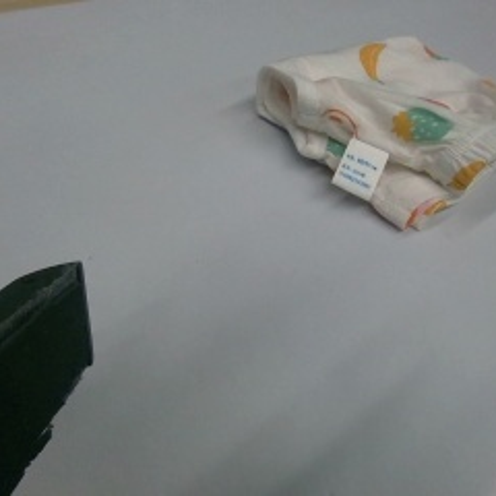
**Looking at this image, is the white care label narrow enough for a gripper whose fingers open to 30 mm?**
yes

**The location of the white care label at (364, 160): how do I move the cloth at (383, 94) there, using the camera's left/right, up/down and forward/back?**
13 mm left, 37 mm down, 14 mm back

